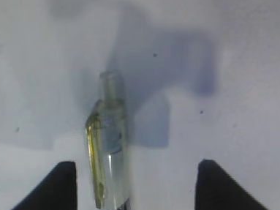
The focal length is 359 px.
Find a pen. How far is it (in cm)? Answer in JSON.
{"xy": [113, 178], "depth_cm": 13.9}
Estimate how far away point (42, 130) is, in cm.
14.2
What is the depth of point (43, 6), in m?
0.126
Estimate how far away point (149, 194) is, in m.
0.152
